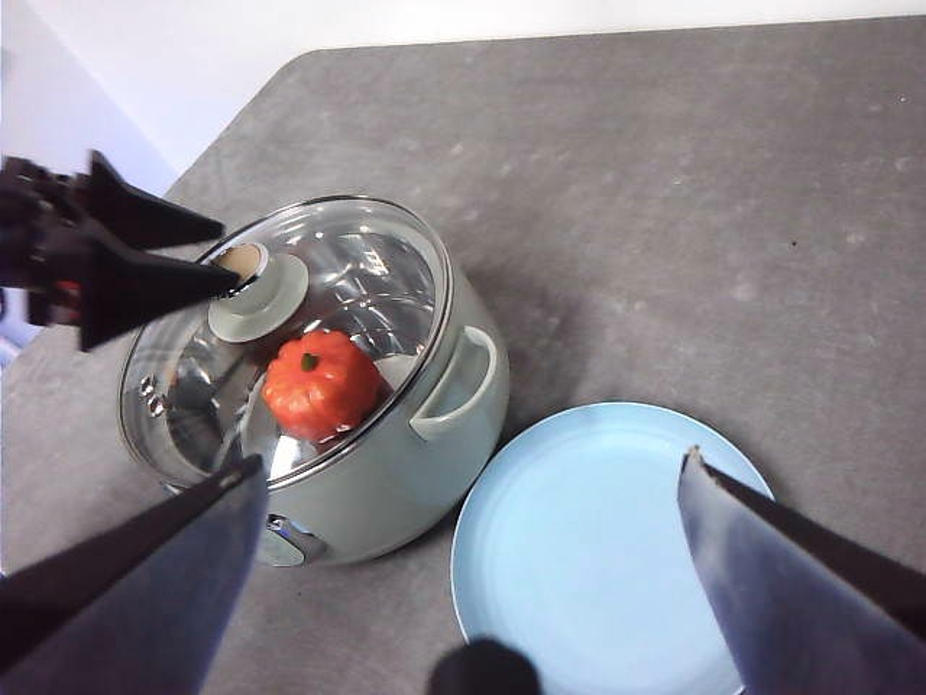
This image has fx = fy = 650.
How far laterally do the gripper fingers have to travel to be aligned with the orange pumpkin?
Laterally, the orange pumpkin lies away from the gripper tips by 10.4 cm to the left.
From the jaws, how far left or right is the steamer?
Seen from the wrist camera, the steamer is offset from the fingertips by 6.1 cm to the left.
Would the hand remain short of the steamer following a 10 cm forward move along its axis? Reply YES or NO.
YES
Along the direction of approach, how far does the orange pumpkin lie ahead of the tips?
The forward distance from the fingertips along the gripper's axis to the orange pumpkin is 29.2 cm.
